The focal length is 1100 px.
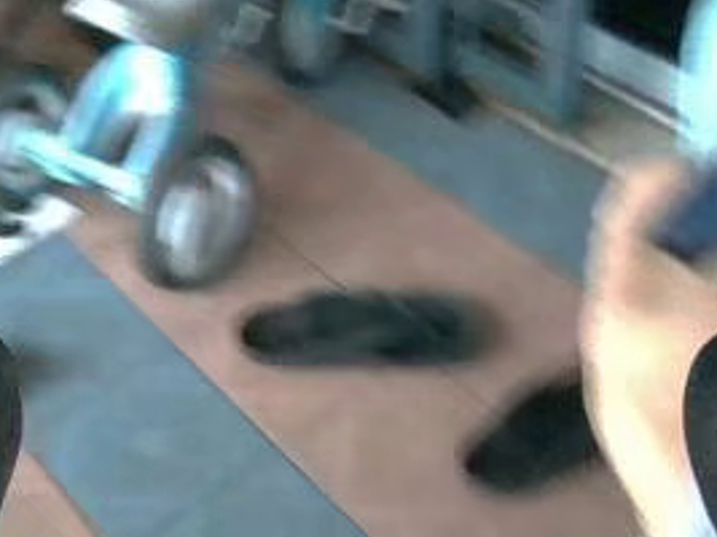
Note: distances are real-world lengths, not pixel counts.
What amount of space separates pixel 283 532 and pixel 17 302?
0.423 m

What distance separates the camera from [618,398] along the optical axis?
300 millimetres

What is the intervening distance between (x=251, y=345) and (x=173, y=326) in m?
0.100

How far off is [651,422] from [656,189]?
0.114 metres

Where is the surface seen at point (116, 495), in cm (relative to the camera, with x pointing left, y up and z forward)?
(22.8, -21.4, 100.8)

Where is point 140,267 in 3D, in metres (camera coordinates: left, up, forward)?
(0.225, 0.001, 1.117)

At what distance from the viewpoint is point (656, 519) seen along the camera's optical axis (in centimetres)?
26.5

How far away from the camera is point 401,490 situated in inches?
39.25

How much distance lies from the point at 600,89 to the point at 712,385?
51.06 inches

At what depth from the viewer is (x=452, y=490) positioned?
0.994 meters

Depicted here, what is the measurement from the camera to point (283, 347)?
1089mm

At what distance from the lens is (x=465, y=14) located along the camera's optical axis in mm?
1325

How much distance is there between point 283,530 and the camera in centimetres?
97.6

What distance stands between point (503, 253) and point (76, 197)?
1.665ft

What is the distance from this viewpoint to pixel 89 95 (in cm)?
120.8

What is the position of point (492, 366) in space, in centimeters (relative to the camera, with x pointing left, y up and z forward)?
(-13.2, -9.7, 108.5)

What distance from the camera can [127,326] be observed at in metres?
1.150
